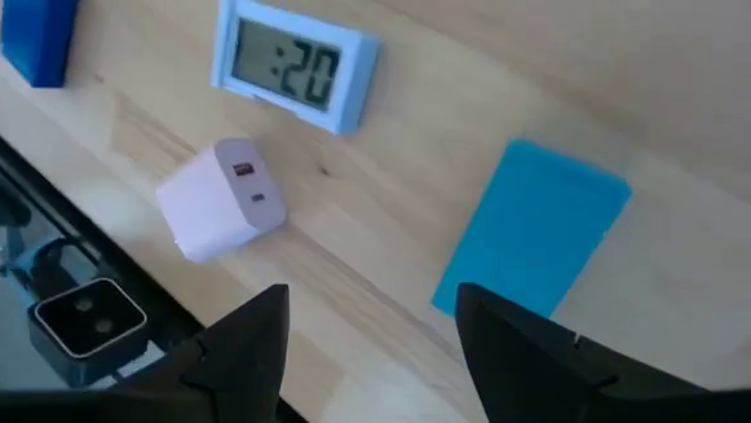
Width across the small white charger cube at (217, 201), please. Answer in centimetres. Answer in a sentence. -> The estimated width of the small white charger cube at (217, 201) is 5.0 centimetres.
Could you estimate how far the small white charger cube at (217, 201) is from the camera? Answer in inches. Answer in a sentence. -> The estimated depth of the small white charger cube at (217, 201) from the camera is 6.7 inches.
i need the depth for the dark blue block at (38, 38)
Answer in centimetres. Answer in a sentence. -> The dark blue block at (38, 38) has a depth from the camera of 22.0 centimetres.
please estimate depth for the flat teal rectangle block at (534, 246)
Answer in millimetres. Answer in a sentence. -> Along the camera's viewing axis, the flat teal rectangle block at (534, 246) is 126 millimetres out.
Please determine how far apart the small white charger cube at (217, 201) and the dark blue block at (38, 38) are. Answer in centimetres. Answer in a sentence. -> A straight line from the small white charger cube at (217, 201) to the dark blue block at (38, 38) would be 15.0 centimetres long.
